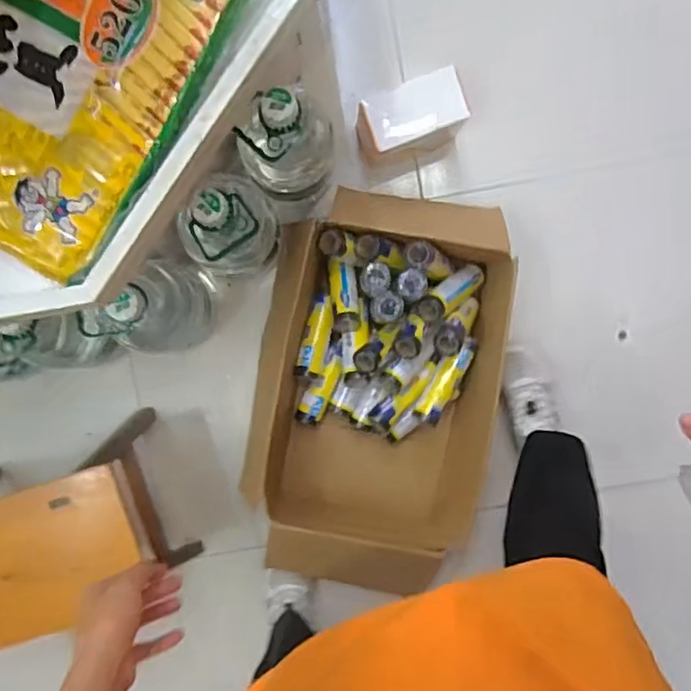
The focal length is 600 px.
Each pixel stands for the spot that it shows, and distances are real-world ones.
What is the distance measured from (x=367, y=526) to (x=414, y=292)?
0.489 meters

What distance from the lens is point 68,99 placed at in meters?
0.606

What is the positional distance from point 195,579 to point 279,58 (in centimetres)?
106.8

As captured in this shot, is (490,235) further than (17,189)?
Yes

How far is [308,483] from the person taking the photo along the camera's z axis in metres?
1.158

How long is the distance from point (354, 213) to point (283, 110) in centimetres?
27.1

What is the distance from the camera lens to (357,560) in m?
0.996

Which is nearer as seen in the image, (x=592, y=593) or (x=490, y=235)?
(x=592, y=593)

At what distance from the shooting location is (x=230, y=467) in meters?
1.146

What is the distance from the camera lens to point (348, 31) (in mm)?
1134

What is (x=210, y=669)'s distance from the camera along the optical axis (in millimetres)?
1286

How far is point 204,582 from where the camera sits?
132.4 centimetres

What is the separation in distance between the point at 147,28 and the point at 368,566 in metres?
0.819

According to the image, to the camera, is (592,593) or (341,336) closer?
(592,593)

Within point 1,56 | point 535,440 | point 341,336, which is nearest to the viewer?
point 1,56

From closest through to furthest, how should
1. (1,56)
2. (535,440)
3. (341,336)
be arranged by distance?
(1,56), (535,440), (341,336)

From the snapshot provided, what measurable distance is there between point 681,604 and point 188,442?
1032mm

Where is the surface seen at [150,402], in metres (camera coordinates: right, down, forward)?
(-0.377, 0.114, 1.141)

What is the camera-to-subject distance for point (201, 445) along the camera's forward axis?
114.0 cm

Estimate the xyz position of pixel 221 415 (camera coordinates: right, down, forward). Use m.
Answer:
(-0.242, 0.139, 1.146)

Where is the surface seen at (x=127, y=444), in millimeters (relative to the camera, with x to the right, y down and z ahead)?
(-390, 179, 1051)

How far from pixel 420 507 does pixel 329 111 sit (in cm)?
76.8

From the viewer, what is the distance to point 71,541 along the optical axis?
85.3 cm
